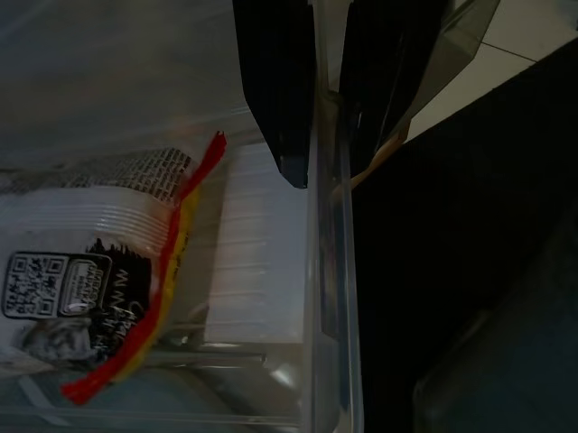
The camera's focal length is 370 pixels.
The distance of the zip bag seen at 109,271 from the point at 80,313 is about 1.4cm.
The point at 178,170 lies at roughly 13.4cm from the camera.
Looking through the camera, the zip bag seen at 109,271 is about 10.5cm away.
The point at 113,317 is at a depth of 10.6cm.
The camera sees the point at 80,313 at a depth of 10.5cm.
